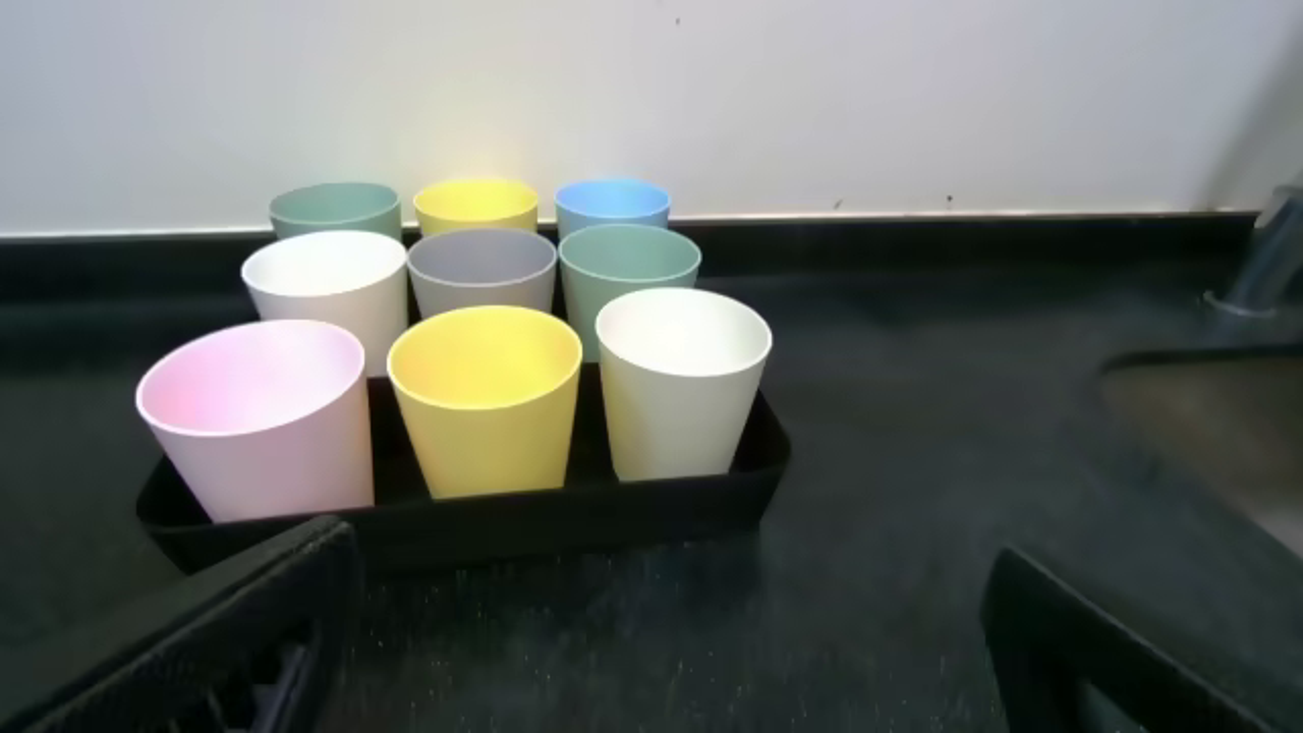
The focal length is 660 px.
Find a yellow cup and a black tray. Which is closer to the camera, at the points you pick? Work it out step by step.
Yellow cup: pixel (485, 359), depth ≈ 29.0 cm
Black tray: pixel (422, 532), depth ≈ 25.2 cm
Compare the depths: 25.2 < 29.0
Closer to the camera: black tray
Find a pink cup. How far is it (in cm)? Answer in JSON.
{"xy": [251, 400], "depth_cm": 27.2}
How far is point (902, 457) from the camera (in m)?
0.355
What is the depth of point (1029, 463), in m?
0.359
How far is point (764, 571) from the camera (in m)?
0.282
